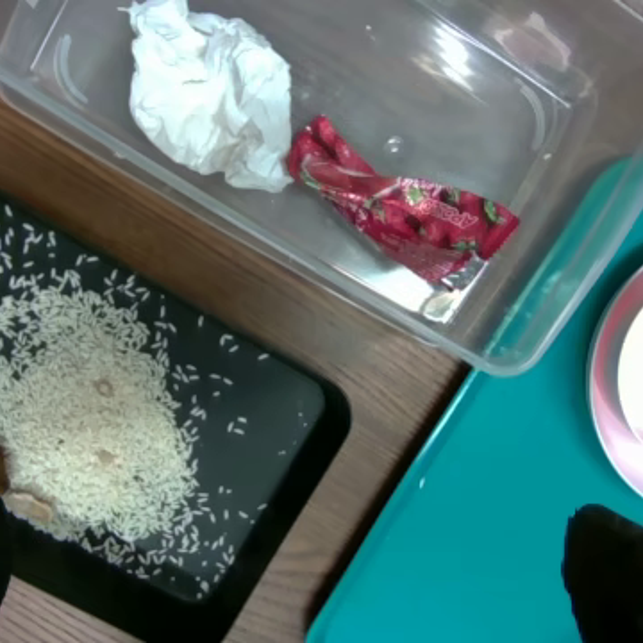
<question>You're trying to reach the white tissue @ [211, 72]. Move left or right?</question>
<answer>Left.</answer>
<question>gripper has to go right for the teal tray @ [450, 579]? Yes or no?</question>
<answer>Yes.</answer>
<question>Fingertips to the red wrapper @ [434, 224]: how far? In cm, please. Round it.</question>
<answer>Around 24 centimetres.</answer>
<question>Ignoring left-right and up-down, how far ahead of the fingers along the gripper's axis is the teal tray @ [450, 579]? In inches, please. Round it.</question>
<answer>Around 8 inches.</answer>
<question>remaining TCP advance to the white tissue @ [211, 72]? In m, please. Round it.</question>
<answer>Around 0.26 metres.</answer>
